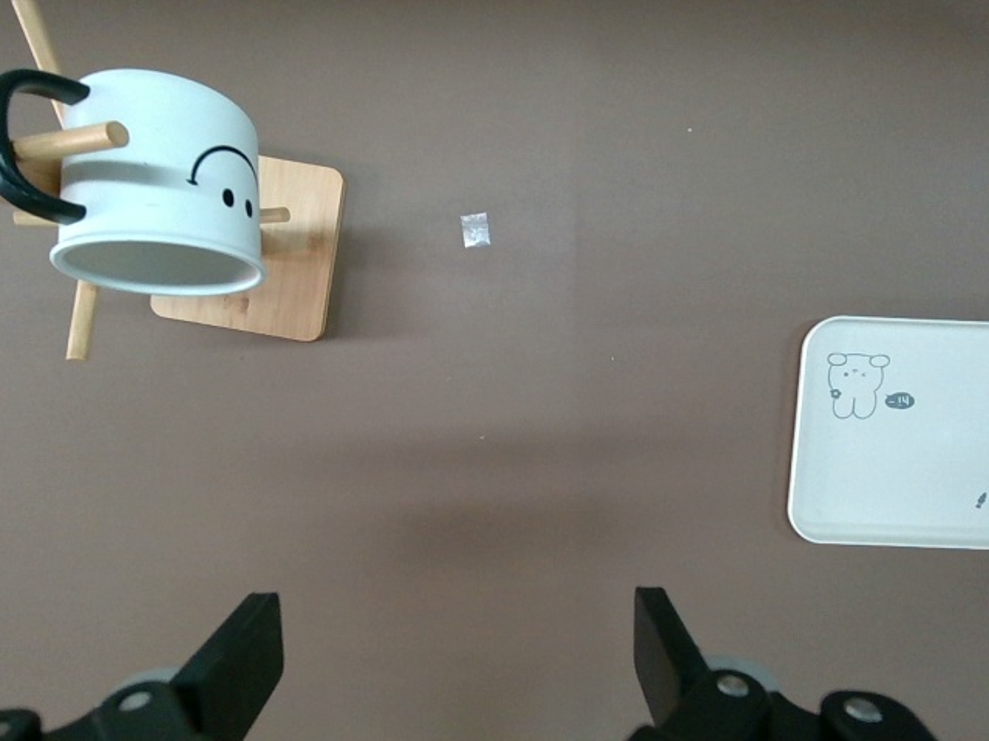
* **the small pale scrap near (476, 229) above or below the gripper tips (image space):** above
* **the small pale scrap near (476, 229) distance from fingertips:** 44.1 cm
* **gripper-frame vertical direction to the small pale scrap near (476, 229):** up
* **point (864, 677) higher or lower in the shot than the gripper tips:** lower
